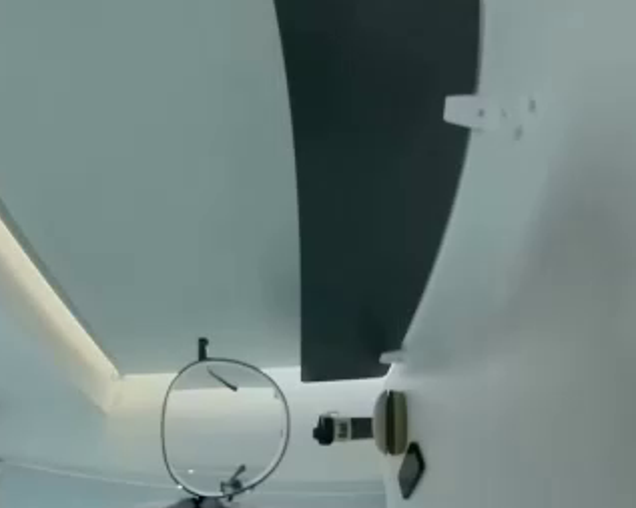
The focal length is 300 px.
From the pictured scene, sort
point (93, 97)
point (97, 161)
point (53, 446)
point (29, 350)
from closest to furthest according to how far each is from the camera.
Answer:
point (93, 97) < point (97, 161) < point (29, 350) < point (53, 446)

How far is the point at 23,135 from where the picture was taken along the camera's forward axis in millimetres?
448

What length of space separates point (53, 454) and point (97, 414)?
259mm

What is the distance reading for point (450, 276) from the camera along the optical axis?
1.829ft

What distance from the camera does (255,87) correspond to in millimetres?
539

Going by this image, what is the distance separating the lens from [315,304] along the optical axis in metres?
0.631

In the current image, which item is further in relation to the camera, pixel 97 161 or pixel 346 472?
pixel 346 472

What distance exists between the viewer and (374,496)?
2.593 ft

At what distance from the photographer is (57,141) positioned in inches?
18.95

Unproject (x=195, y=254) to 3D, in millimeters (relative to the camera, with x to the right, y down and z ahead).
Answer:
(-287, -10, 702)

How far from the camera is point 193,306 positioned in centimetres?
79.2

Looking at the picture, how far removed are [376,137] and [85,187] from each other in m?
0.574

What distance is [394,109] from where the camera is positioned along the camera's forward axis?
44.5 centimetres

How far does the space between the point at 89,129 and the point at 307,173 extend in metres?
0.431

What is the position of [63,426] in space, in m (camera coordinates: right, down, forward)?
(-0.970, 0.644, 0.759)

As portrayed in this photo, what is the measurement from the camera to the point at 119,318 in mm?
770

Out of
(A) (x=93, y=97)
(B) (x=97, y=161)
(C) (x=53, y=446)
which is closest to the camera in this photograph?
(A) (x=93, y=97)

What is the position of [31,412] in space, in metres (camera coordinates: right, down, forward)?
(-1.191, 0.623, 0.768)

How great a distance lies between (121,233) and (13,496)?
3.927 ft

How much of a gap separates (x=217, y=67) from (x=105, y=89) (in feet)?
0.682

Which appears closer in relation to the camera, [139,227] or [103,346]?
[139,227]

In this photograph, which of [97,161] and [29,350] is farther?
[29,350]

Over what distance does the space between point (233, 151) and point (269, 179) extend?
0.092 metres
